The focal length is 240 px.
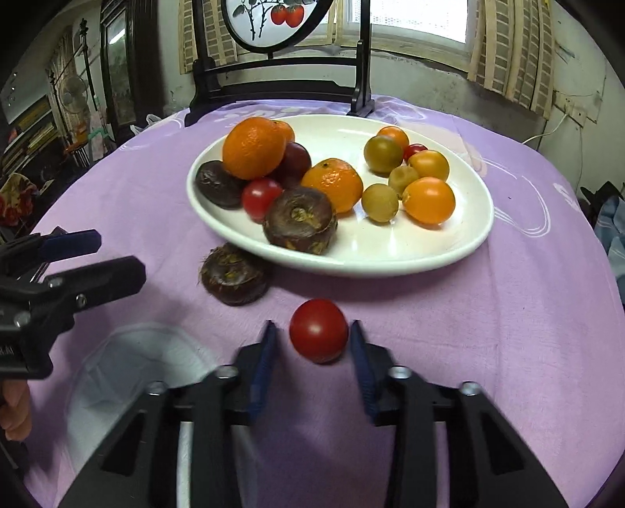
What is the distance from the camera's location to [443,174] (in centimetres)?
17.8

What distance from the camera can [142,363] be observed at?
0.111m

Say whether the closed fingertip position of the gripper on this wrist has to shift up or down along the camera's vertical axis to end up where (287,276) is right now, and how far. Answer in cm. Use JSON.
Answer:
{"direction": "up", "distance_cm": 3.0}

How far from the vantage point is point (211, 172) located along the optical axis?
0.151m

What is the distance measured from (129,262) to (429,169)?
0.722 feet

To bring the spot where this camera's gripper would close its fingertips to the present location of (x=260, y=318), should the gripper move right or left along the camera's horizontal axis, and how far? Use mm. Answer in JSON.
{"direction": "left", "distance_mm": 31}

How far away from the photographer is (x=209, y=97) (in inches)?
15.76

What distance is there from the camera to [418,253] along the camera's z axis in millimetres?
146

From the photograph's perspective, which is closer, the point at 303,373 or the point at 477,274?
the point at 303,373

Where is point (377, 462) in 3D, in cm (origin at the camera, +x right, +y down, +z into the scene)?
(3.0, 9.2, 8.2)

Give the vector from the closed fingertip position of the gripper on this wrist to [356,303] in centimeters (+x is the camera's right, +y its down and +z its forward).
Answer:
(2.4, -1.5, 0.9)

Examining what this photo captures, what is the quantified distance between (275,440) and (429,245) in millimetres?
149

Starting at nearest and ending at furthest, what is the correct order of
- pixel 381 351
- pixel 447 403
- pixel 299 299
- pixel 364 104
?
1. pixel 447 403
2. pixel 381 351
3. pixel 299 299
4. pixel 364 104

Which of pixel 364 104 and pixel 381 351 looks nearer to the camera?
pixel 381 351

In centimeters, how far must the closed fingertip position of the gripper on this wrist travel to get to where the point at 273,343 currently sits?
2.9

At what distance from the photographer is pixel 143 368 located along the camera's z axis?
0.359ft

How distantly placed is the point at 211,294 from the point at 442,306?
0.140 m

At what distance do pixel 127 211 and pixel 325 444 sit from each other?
0.282 m

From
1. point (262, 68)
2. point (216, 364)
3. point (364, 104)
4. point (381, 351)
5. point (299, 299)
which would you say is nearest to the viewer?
point (381, 351)

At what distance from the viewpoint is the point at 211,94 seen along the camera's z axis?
1.307 ft

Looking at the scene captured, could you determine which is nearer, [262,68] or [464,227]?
[464,227]

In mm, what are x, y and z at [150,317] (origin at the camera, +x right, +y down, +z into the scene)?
(-108, 34, 131)

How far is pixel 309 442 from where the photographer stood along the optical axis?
0.091m

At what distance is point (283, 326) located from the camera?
5.09 inches

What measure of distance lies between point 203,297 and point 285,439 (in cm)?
9.6

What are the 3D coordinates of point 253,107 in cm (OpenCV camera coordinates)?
(-11.9, -31.5, 39.1)

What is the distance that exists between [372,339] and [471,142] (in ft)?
1.134
